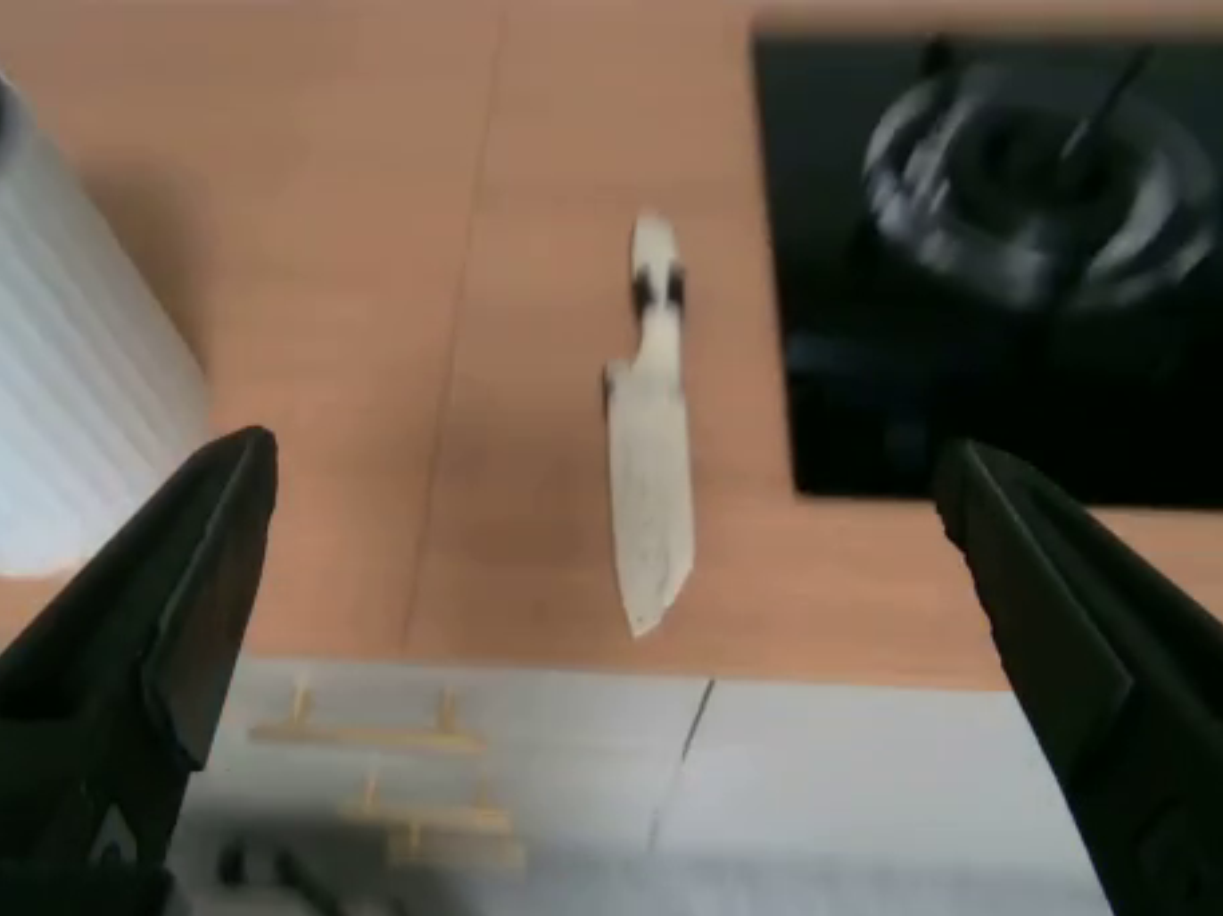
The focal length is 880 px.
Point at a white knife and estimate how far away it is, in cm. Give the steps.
Position in the image: (643, 384)
Endpoints: (609, 426), (687, 424)
Size in pixels = √((687 - 609)² + (426 - 424)²) = 78 px
Actual size ≈ 4.1 cm
Distance from the camera = focal length × actual size / size in pixels = 880 × 4.1 / 78 = 46.3 cm
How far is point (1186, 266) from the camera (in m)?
0.53
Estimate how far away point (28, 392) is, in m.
0.36
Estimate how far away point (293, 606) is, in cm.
43.4
